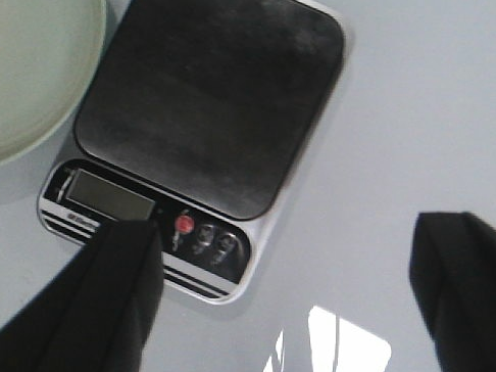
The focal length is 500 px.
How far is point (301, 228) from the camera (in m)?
0.346
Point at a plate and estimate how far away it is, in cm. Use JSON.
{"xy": [36, 34], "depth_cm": 35.0}
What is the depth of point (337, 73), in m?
0.319
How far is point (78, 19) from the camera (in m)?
0.347
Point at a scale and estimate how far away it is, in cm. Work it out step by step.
Pixel: (221, 62)
Endpoints: (95, 77), (294, 167)
Size in the image = √((294 − 95)² + (167 − 77)²) = 218 px
Actual size ≈ 13.7 cm
Depth = focal length × actual size ÷ size in the image = 500 × 13.7 ÷ 218 = 31.4 cm
